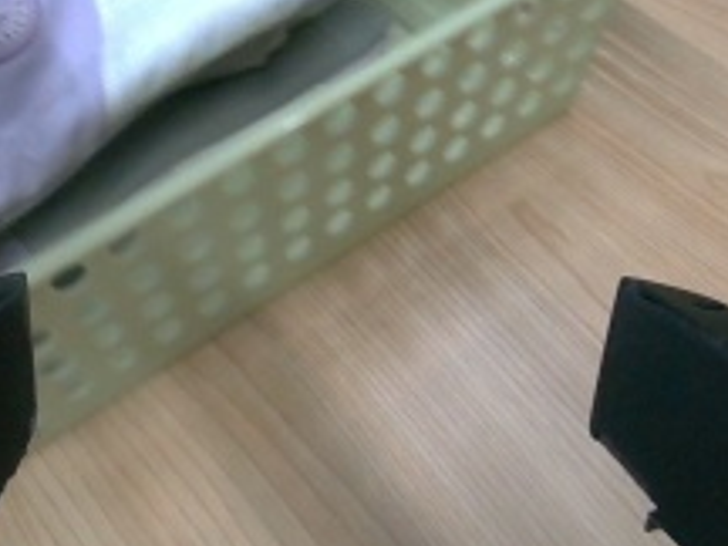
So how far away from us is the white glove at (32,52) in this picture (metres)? About 0.192 metres.
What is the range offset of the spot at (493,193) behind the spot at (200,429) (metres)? About 0.045 metres.
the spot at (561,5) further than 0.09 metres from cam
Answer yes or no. Yes.
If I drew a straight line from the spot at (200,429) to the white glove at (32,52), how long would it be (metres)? About 0.117 metres.
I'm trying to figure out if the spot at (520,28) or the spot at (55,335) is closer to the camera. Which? The spot at (55,335).
